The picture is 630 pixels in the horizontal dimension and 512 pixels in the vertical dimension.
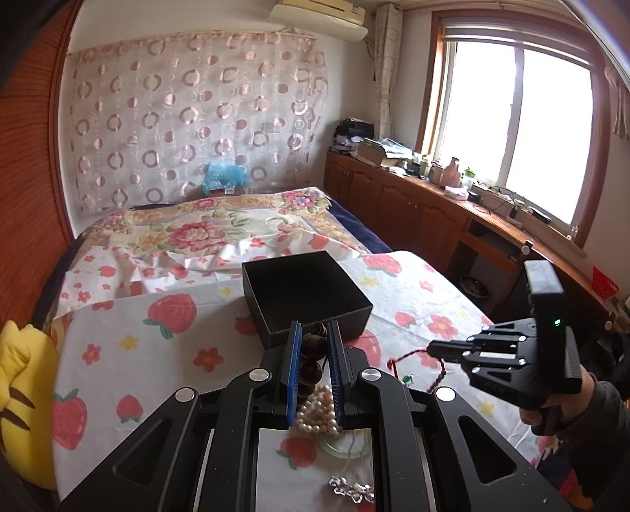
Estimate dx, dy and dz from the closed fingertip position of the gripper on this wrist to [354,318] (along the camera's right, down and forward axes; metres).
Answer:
(0.046, 0.024, 0.142)

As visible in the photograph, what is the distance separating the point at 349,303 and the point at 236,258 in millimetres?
651

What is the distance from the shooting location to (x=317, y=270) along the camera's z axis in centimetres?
36.5

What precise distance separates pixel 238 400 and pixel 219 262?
2.739 feet

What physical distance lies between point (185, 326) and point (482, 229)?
1.451 metres

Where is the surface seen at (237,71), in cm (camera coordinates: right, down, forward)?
(-61.2, -156.3, 137.7)

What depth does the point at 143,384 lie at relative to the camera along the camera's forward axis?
19.7 centimetres

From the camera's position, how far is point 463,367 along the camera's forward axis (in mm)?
192

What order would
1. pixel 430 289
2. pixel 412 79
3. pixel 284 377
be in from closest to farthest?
pixel 284 377
pixel 430 289
pixel 412 79

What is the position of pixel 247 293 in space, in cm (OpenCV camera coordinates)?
(-8.6, 3.2, 30.2)

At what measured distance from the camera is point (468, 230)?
1153 mm

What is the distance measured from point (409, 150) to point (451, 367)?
182.0cm

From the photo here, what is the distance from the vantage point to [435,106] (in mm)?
1491

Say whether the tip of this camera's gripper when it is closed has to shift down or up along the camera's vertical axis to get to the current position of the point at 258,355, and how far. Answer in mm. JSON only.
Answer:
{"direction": "down", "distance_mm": 67}

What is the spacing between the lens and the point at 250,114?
1664 mm

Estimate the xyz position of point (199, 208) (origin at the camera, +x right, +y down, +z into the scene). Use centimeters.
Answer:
(-63.8, -32.8, 120.2)

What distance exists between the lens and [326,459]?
0.174 metres

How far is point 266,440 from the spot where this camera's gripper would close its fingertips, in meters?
0.146

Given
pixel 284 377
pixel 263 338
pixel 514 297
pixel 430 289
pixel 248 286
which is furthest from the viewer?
pixel 514 297

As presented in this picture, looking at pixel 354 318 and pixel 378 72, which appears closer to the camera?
pixel 354 318

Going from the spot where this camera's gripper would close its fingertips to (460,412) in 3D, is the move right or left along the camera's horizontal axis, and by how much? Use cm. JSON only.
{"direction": "right", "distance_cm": 4.1}

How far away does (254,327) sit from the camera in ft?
0.978

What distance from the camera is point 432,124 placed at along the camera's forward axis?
1588mm

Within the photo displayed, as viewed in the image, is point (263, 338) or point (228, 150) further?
point (228, 150)

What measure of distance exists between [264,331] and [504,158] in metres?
1.847

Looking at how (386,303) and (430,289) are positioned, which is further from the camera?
(430,289)

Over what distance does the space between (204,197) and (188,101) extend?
82.5cm
